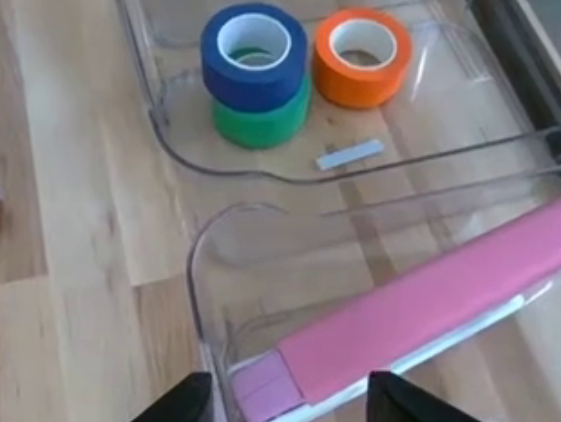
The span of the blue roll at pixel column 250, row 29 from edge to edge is six centimetres.
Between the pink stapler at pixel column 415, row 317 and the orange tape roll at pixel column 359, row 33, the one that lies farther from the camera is the orange tape roll.
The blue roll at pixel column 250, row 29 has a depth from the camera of thirty-five centimetres.
